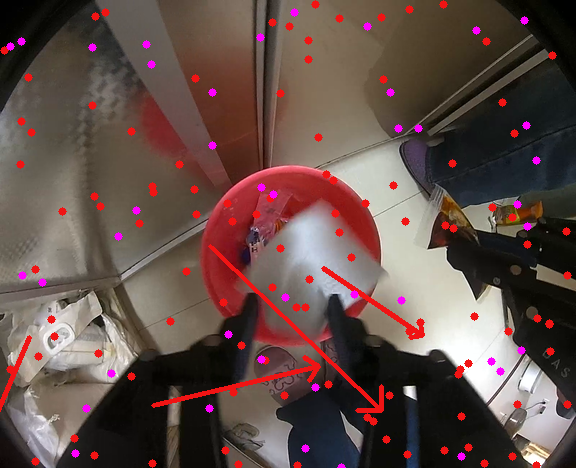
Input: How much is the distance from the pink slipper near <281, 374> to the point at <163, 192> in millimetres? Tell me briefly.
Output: 441 mm
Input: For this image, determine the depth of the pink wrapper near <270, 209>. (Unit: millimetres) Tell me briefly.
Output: 341 mm from the camera.
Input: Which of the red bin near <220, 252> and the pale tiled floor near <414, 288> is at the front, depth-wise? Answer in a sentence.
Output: That's the red bin.
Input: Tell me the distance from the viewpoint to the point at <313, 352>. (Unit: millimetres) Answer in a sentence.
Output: That's 470 mm.
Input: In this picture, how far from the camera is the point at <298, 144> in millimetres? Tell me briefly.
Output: Looks like 282 mm.
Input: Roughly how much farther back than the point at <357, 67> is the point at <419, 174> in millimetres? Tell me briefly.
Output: Something like 382 mm.
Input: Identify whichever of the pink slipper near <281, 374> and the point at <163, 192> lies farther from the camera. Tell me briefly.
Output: Farther: the pink slipper near <281, 374>
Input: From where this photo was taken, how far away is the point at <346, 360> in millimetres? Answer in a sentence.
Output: The camera is 73 mm from the point at <346, 360>.
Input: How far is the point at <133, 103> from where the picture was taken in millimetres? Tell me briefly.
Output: Maybe 79 mm.
